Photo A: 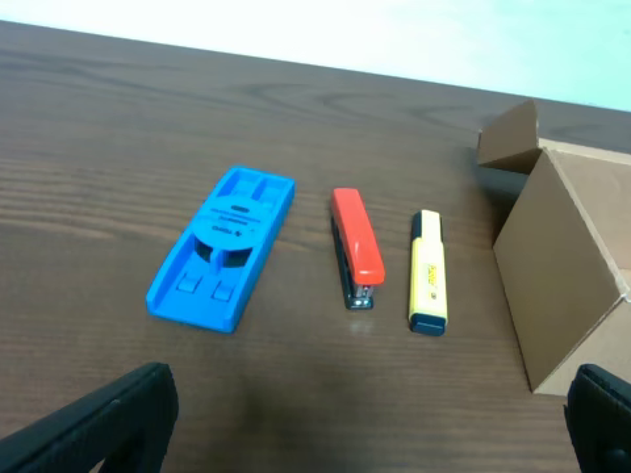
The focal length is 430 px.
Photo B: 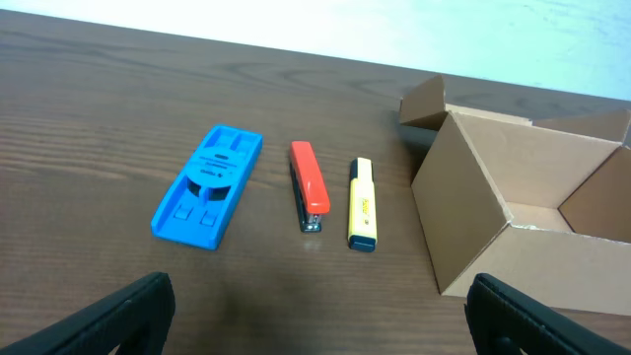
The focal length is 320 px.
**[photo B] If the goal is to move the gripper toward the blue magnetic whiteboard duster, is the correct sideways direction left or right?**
Left.

